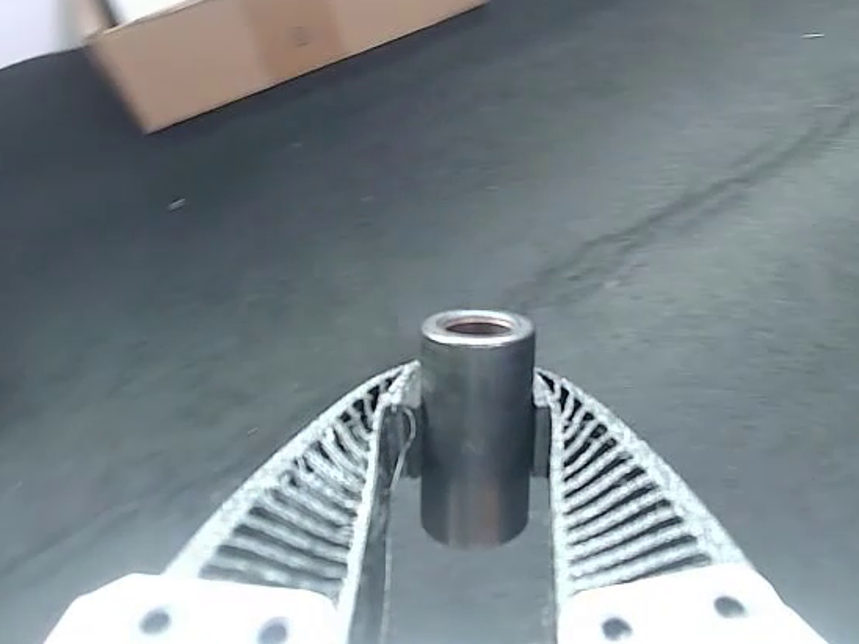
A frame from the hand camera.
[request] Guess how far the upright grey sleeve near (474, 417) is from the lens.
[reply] 11 centimetres.
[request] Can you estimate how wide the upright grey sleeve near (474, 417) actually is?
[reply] 2 centimetres.
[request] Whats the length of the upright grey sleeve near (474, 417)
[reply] 4 centimetres.
